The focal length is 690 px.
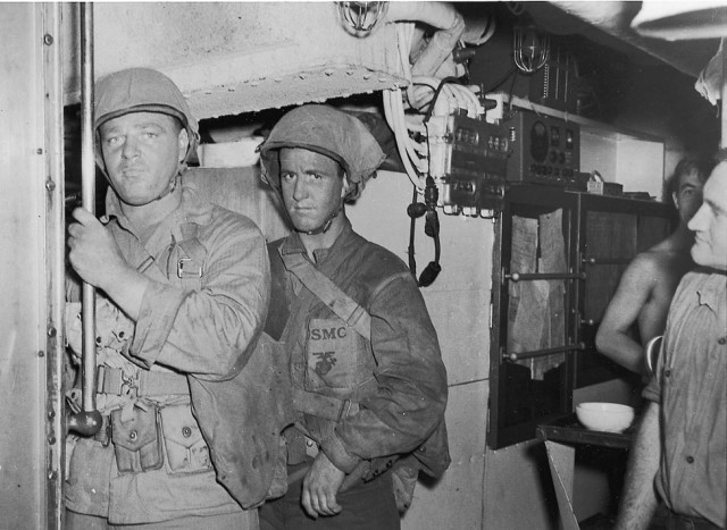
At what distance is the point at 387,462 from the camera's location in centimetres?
273

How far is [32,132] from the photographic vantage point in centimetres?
193

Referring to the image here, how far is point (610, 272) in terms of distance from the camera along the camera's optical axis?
567cm

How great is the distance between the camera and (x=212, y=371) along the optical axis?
1995mm

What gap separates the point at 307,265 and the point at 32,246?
1.12 metres

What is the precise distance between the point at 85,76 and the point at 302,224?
3.88ft

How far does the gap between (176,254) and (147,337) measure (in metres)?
0.34

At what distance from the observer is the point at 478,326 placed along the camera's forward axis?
14.9ft

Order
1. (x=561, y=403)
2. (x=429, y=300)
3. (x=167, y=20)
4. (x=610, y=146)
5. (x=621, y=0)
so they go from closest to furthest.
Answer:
(x=621, y=0), (x=167, y=20), (x=429, y=300), (x=561, y=403), (x=610, y=146)

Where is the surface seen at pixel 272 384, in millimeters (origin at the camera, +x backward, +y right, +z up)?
(-2504, -330, -430)

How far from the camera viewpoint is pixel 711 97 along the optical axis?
2059mm

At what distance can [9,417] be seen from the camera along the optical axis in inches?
76.3

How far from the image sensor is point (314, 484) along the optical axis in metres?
2.52

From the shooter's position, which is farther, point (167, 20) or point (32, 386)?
point (167, 20)

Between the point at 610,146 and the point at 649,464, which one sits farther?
the point at 610,146

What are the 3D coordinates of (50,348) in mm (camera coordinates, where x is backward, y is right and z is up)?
(-1905, -859, -231)

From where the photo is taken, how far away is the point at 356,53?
2568 millimetres

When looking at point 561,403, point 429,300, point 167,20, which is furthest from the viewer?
point 561,403

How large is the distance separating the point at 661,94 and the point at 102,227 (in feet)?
19.0

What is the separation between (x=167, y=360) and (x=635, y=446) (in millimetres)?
1562

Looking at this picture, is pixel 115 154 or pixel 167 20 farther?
pixel 167 20

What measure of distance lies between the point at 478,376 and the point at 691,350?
2533 millimetres

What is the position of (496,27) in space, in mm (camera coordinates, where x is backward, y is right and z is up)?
(-4699, 903, 1607)
